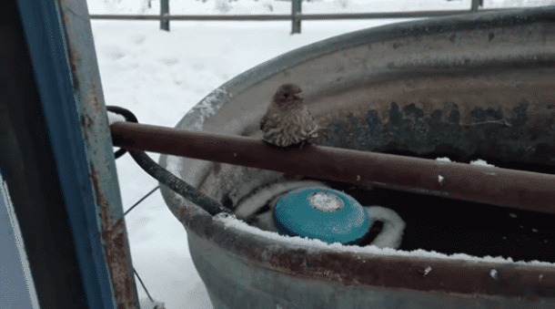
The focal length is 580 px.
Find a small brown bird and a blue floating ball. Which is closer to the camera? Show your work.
Small brown bird: pixel (287, 118), depth: about 79.1 cm
Blue floating ball: pixel (321, 215), depth: about 110.9 cm
Compare the depths: 79.1 < 110.9
Closer to the camera: small brown bird
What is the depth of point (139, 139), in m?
0.758
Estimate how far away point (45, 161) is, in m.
0.632
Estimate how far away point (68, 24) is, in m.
0.605
